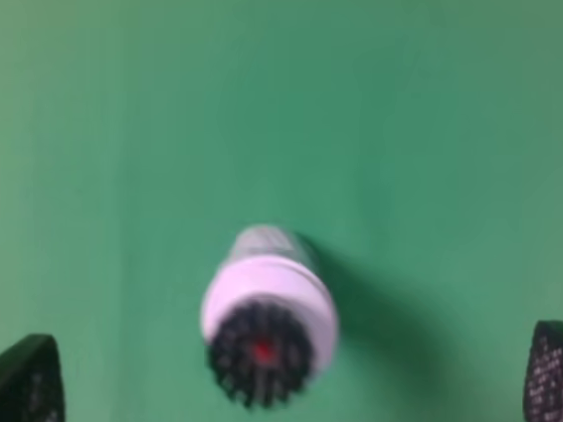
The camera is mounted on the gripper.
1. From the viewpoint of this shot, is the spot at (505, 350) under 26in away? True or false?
True
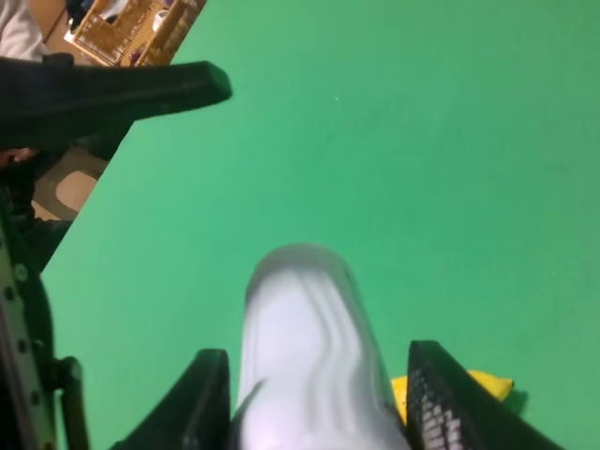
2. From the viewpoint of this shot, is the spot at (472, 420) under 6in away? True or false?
True
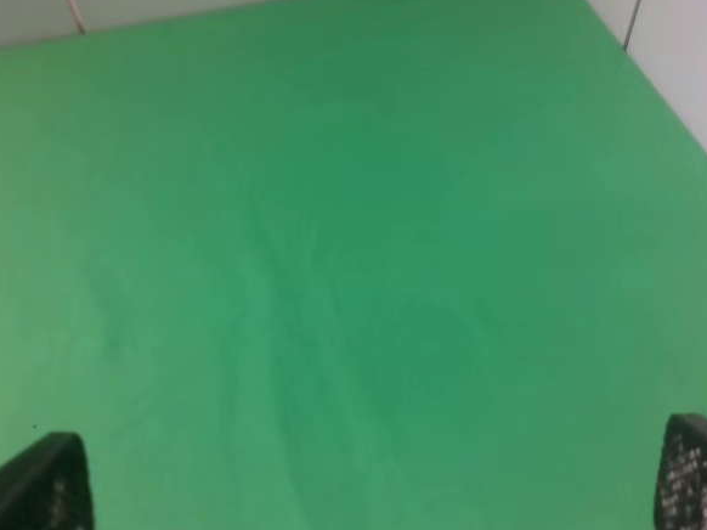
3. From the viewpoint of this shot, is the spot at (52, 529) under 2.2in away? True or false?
False
